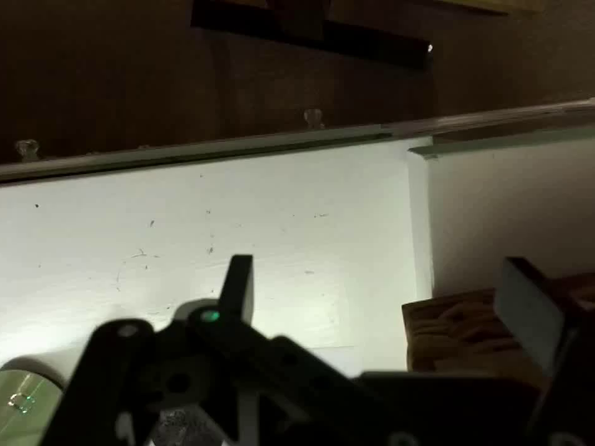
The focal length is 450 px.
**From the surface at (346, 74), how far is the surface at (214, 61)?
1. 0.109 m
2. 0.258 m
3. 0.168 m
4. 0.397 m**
4

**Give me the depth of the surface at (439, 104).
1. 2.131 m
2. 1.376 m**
2

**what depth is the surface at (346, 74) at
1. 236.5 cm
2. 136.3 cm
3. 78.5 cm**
2

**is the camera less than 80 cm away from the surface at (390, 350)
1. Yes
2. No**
1

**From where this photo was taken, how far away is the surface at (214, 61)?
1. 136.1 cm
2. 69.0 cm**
1

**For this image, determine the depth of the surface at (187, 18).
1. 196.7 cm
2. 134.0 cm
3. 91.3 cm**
2

